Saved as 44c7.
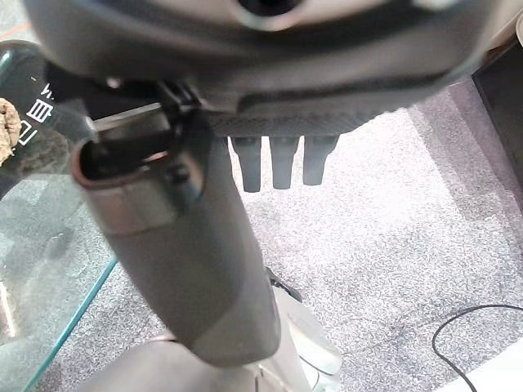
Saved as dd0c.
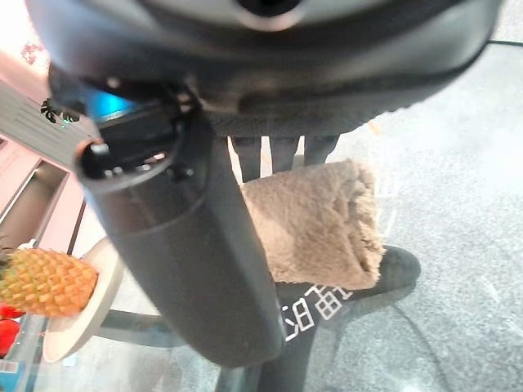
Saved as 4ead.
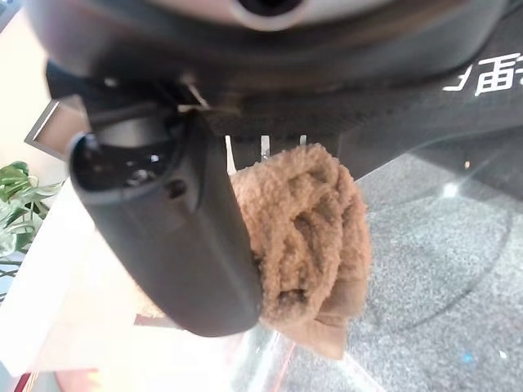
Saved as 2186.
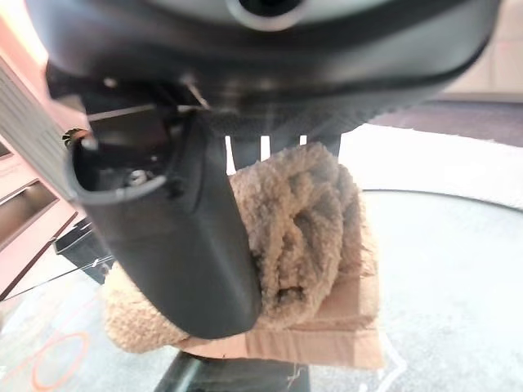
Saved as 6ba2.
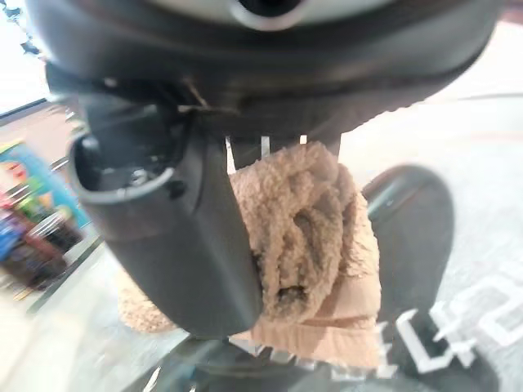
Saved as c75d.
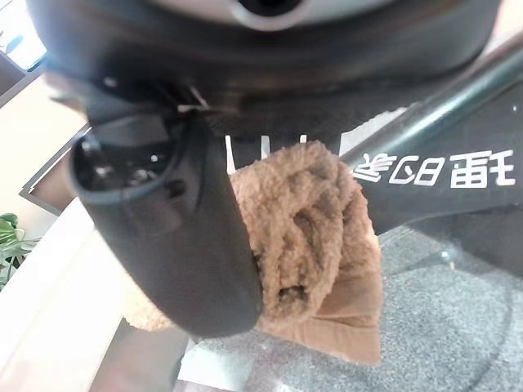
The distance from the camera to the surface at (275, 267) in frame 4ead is 3.0 in.
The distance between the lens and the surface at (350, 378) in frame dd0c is 17.6 in.
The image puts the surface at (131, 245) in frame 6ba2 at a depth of 2.2 in.
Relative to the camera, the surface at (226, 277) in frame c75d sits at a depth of 2.7 in.
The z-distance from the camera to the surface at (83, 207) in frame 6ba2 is 2.1 in.
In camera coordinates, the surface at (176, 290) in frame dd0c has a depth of 2.5 in.
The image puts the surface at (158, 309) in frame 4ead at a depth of 2.8 in.
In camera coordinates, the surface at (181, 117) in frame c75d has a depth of 2.2 in.
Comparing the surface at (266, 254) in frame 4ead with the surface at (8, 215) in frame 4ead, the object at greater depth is the surface at (8, 215) in frame 4ead.
